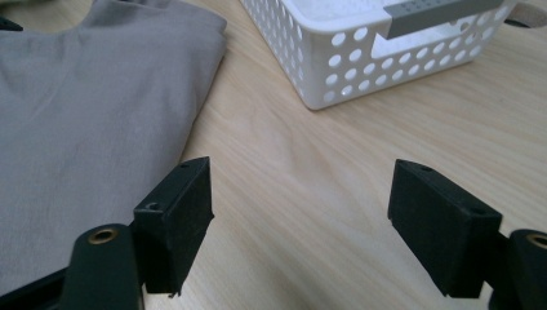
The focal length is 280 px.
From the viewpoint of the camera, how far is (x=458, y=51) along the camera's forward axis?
20.9cm

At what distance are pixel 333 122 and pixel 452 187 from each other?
0.13 metres

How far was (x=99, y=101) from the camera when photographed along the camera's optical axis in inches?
7.32

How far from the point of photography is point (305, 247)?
0.505ft

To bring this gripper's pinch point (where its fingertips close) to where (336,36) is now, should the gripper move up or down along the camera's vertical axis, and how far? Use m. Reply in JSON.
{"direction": "up", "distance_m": 0.073}

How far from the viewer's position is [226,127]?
20.8 centimetres

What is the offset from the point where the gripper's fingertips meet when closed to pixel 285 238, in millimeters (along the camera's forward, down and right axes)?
(45, 40, -2)

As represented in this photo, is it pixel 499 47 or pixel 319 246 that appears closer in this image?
pixel 319 246

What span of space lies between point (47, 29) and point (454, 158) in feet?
1.36

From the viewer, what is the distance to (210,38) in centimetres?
23.7

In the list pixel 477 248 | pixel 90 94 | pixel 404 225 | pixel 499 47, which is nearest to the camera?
pixel 477 248

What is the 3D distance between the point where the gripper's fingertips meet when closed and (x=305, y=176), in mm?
69

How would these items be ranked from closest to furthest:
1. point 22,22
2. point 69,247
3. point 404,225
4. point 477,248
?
1. point 477,248
2. point 404,225
3. point 69,247
4. point 22,22

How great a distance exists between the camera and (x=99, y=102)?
185mm

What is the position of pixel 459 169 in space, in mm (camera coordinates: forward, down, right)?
(175, 9, 118)

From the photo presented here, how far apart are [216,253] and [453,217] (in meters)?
0.12

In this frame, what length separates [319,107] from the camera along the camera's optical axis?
8.09 inches

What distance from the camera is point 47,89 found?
0.712 feet

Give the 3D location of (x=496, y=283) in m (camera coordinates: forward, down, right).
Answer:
(0.064, 0.030, 0.051)

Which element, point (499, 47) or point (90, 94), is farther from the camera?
point (499, 47)

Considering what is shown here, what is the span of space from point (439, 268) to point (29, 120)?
0.26 m

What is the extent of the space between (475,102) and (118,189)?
0.25 meters

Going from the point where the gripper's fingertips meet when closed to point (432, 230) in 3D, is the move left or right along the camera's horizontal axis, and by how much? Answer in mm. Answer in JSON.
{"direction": "right", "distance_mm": 35}

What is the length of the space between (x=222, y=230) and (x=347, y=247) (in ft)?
0.23

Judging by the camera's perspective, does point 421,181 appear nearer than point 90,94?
Yes

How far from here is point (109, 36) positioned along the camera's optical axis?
0.23 metres

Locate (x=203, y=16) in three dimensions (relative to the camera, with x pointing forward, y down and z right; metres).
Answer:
(0.254, -0.126, -0.064)
